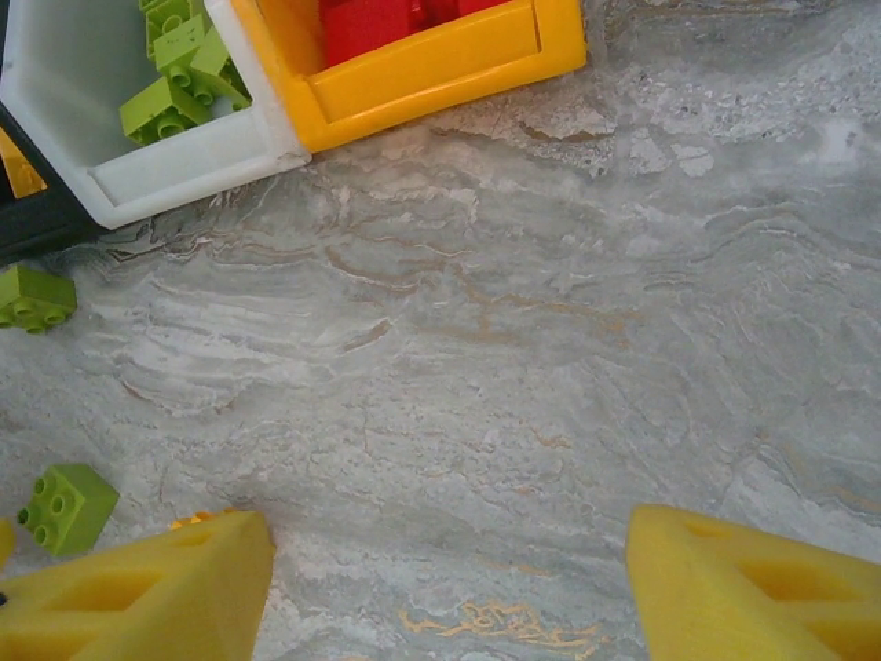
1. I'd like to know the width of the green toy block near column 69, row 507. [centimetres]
4.1
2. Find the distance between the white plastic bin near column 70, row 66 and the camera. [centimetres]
27.1
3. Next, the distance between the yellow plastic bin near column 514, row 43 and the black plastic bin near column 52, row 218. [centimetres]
24.0
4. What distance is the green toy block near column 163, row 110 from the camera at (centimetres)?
26.2
